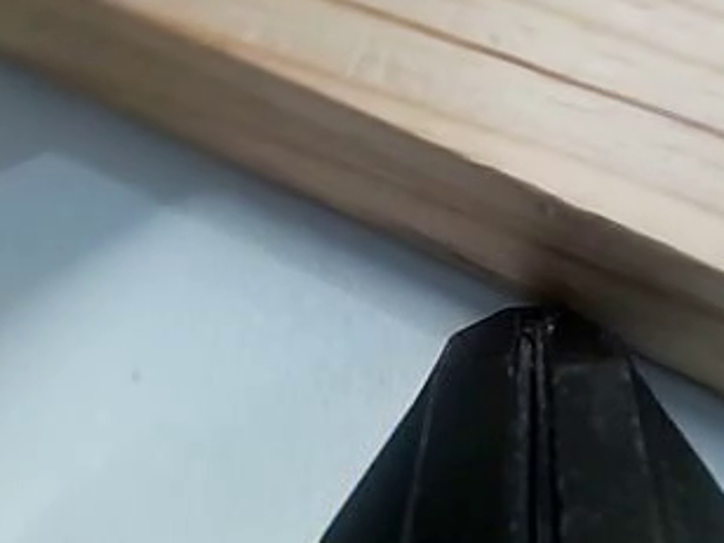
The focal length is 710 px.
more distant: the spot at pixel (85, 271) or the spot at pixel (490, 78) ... spot at pixel (85, 271)
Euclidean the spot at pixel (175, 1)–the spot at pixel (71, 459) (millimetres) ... 59
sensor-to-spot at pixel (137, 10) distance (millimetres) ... 94
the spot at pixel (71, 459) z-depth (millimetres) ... 101
